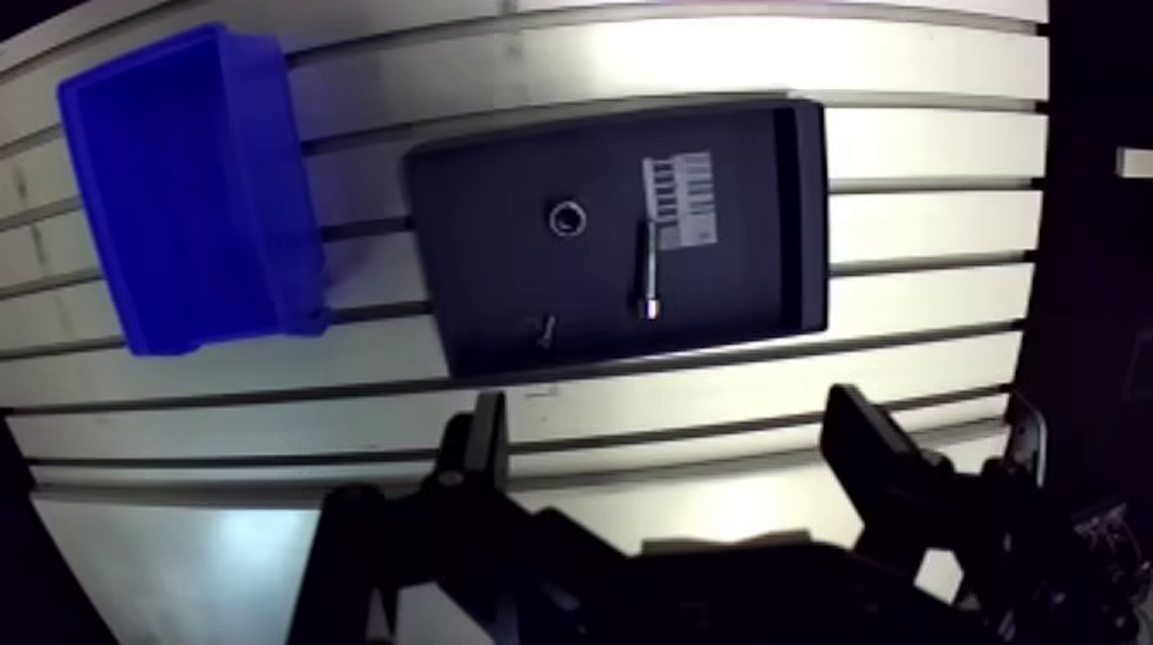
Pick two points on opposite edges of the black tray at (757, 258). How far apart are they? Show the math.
Actual span ≈ 21.1 cm
Edges: (422, 269), (825, 203)
Span in pixels = √((825 - 422)² + (269 - 203)²) = 408 px
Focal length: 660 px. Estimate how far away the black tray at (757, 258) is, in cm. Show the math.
Depth = focal length × actual span / span in pixels = 660 × 21.1 / 408 = 34.1 cm
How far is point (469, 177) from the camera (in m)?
0.332
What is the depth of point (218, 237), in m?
0.349
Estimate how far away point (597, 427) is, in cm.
40.2
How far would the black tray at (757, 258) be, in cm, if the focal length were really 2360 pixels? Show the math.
Depth = focal length × actual span / span in pixels = 2360 × 21.1 / 408 = 122.0 cm
